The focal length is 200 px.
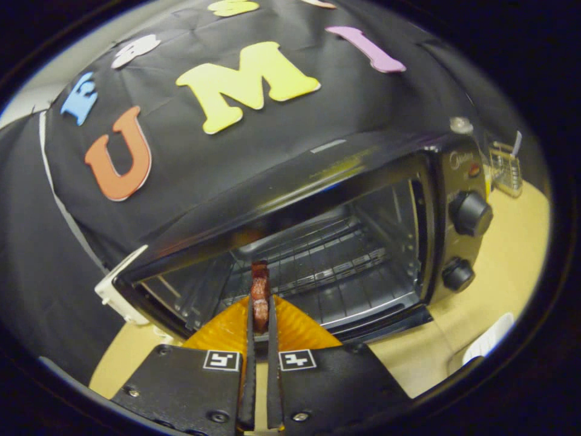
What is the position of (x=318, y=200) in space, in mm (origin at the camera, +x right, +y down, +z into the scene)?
(16, -11, 110)

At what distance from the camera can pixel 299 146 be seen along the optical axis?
47.4 cm

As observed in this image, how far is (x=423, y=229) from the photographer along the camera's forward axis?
0.134 m

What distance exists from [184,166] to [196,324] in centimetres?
46.1

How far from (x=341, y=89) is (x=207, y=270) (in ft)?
1.938

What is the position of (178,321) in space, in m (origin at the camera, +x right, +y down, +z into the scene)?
(-0.120, 0.134, 0.161)

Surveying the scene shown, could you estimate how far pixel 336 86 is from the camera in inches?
16.26

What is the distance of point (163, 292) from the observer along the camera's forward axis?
162mm

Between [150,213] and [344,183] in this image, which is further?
[150,213]

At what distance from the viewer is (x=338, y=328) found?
0.591 ft

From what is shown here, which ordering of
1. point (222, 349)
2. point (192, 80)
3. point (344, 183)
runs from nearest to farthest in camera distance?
1. point (222, 349)
2. point (344, 183)
3. point (192, 80)

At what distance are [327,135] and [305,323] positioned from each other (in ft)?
1.608

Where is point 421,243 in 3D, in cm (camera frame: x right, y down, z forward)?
(11.7, 2.3, 14.1)

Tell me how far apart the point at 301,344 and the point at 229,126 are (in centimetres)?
53.4

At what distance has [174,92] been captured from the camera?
1.253ft

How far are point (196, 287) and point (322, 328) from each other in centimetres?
19.9

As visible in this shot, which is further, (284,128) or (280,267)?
(284,128)

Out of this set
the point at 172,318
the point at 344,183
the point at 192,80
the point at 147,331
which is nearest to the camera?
the point at 344,183

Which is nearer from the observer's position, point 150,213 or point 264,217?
point 264,217

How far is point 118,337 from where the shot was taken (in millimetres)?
299

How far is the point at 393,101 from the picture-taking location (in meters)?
0.419

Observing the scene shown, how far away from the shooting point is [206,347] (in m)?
0.065

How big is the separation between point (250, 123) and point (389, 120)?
0.400m
